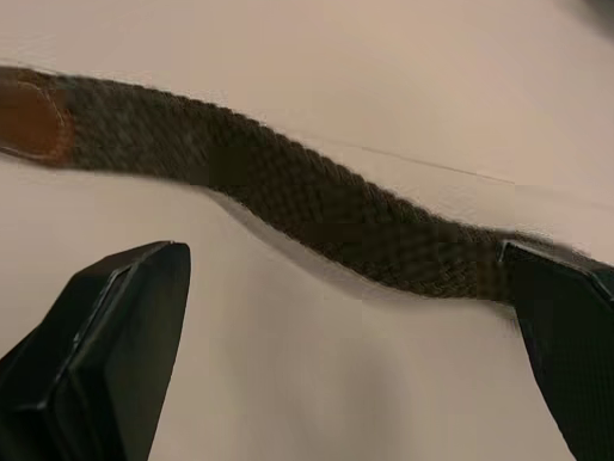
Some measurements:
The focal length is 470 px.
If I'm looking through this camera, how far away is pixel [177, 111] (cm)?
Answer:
13.9 cm.
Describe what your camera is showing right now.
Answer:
A dark woven strap with a brown end piece lies in a wavy line across a pale surface, with black gripper fingers at the lower left and right.
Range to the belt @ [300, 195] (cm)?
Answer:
13.3 cm.
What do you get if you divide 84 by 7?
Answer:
84 divided by 7 is 12.
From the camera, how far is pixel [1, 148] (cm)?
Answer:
14.4 cm.
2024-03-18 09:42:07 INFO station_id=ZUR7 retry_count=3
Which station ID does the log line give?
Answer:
The station ID is ZUR7.
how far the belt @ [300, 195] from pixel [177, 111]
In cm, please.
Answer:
4.4 cm.
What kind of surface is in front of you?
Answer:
It is a plain, pale, smooth-looking surface.
